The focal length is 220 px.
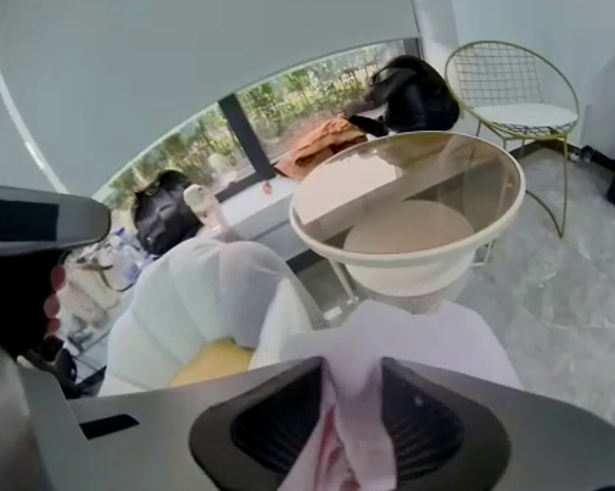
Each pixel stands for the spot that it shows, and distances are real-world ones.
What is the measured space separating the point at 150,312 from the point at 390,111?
1118 millimetres

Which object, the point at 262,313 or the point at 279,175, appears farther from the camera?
the point at 279,175

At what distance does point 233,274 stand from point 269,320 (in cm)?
17.4

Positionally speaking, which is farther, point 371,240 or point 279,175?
point 279,175

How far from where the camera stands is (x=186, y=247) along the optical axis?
0.75 m

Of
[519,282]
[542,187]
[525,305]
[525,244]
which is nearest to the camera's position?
[525,305]

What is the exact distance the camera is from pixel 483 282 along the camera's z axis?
24.24 inches

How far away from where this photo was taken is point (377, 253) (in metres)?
0.35

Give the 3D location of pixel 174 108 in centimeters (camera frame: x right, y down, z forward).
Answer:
(-51.6, -51.2, 71.4)

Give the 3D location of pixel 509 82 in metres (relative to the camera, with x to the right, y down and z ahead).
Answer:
(0.830, -0.745, 0.567)

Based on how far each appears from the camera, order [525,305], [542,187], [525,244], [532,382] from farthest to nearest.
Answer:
[542,187]
[525,244]
[525,305]
[532,382]

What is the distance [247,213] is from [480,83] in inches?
43.97

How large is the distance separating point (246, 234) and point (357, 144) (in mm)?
554

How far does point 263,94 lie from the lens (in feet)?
3.10

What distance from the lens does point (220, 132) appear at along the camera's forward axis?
3.277ft

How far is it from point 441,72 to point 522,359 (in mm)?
1182

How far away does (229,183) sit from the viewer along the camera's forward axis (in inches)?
41.62

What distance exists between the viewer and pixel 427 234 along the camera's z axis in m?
0.35

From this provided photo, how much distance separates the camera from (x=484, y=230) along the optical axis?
0.938ft

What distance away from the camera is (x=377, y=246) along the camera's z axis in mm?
377

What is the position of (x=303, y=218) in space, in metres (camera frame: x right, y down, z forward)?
(-0.009, -0.066, 0.545)

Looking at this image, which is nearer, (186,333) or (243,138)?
(186,333)

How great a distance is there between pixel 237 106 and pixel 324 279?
815 mm
